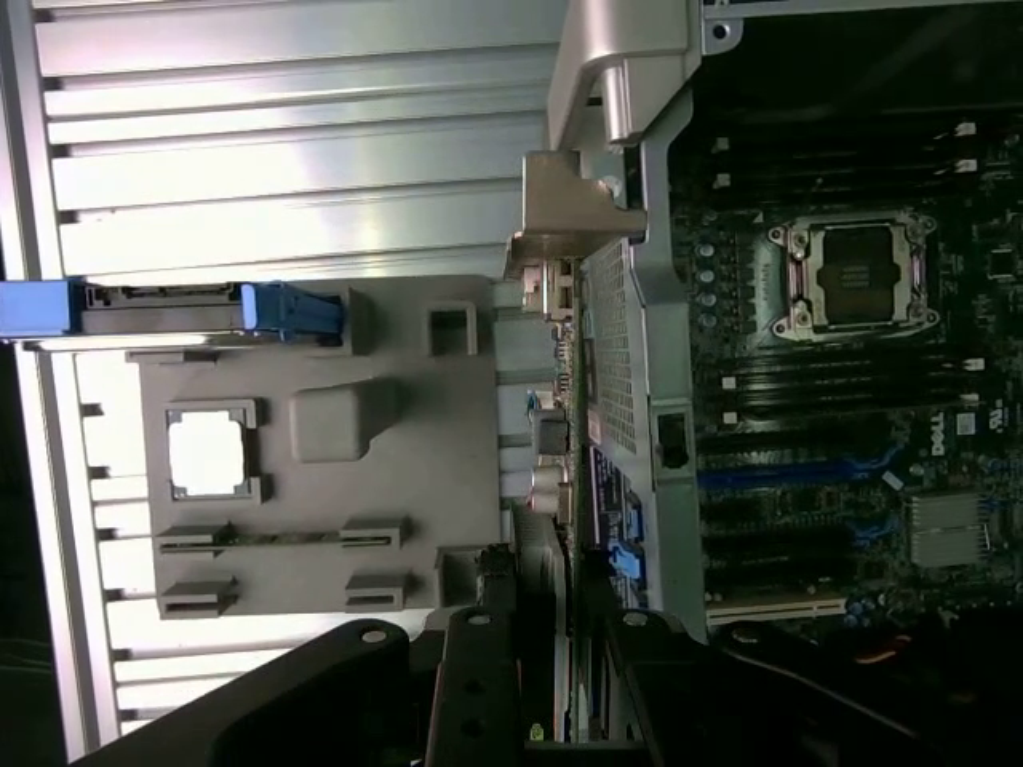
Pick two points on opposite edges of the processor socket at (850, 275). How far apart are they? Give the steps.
Actual size ~ 8.5 cm
Edges: (786, 279), (925, 272)
Apparent size = sqrt((925 - 786)**2 + (279 - 272)**2) = 139 px
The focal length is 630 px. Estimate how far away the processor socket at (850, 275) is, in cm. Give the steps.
Depth = focal length * actual size / apparent size = 630 * 8.5 / 139 = 38.5 cm
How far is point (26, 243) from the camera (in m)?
0.39
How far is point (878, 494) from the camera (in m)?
0.38
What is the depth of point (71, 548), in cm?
39.9
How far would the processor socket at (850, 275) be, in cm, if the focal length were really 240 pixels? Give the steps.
Depth = focal length * actual size / apparent size = 240 * 8.5 / 139 = 14.7 cm
